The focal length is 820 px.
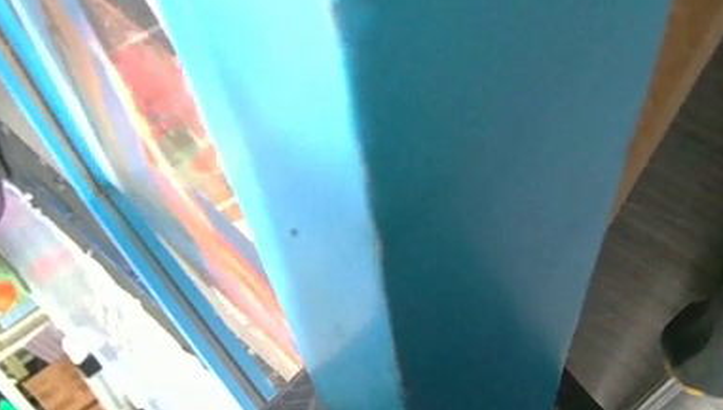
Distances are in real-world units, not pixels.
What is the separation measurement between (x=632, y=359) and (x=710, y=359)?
5.7 cm

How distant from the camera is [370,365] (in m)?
0.080

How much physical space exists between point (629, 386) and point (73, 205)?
1.683 feet

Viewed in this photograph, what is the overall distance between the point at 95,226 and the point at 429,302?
58.6 cm

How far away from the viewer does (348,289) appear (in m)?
0.070

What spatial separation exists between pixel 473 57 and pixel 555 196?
0.064ft

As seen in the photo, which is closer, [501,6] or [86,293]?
[501,6]

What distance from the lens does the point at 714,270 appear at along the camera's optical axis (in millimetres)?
167

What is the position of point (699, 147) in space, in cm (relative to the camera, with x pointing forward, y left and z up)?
(15.2, -6.5, 1.1)

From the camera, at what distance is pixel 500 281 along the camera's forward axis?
0.072 m

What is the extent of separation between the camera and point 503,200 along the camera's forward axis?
0.209 feet

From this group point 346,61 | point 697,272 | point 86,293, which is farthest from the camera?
point 86,293

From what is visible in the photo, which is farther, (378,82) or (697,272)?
(697,272)

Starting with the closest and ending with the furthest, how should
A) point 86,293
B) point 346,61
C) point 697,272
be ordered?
point 346,61, point 697,272, point 86,293

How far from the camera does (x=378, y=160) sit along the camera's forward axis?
0.054 meters

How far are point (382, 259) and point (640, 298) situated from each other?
0.482 ft

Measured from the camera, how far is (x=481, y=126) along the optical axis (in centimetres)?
5.6

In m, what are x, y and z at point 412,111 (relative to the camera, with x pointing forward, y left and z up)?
(0.052, -0.003, 0.006)

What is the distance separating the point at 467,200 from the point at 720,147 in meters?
0.106

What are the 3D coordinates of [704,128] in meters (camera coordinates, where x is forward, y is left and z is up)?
(0.149, -0.065, 0.015)

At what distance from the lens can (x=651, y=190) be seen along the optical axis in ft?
0.553

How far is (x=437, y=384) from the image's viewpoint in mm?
81
